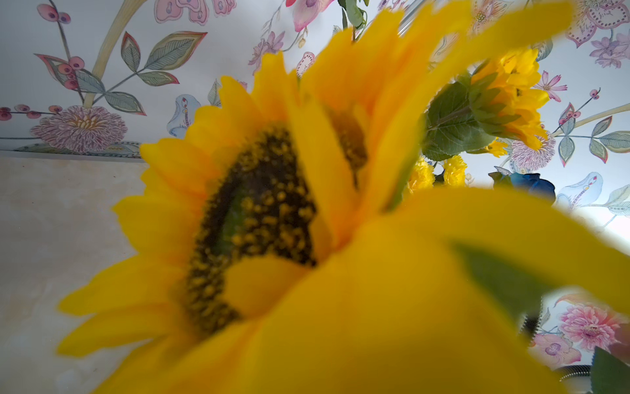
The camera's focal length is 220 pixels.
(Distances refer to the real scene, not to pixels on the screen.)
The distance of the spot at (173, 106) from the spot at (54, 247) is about twenty-three centimetres.
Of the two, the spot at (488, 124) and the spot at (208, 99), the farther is the spot at (208, 99).
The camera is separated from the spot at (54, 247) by twenty-two centimetres.
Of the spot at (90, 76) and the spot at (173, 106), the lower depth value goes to the spot at (90, 76).
